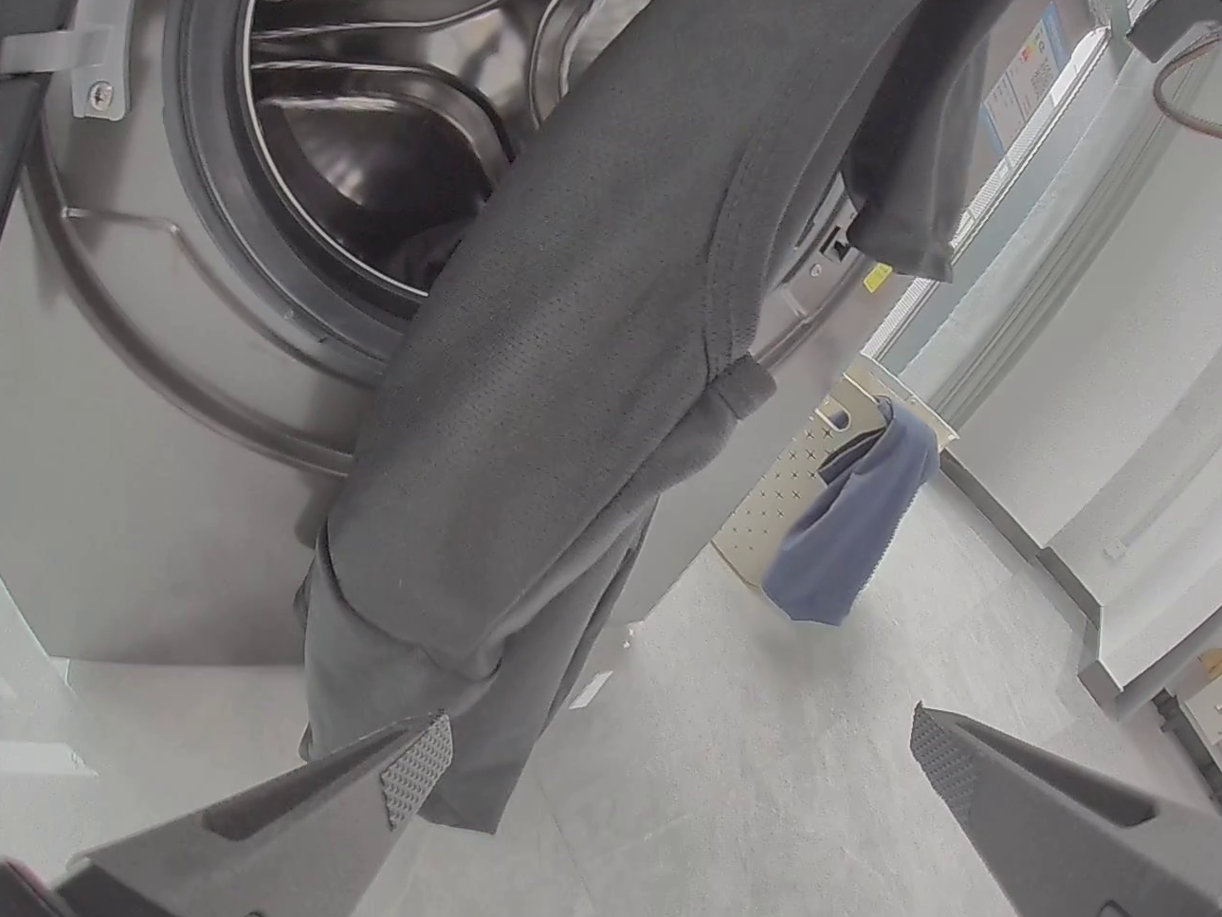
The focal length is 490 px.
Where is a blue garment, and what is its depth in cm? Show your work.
Pixel: (832, 551)
Opposite edges: (789, 615), (912, 412)
Apparent size = √((912 − 789)² + (615 − 412)²) = 237 px
Real size ≈ 30.7 cm
Depth = focal length × real size / apparent size = 490 × 30.7 / 237 = 63.5 cm
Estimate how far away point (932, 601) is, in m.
1.09
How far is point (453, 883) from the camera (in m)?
0.29
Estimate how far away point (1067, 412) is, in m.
1.80
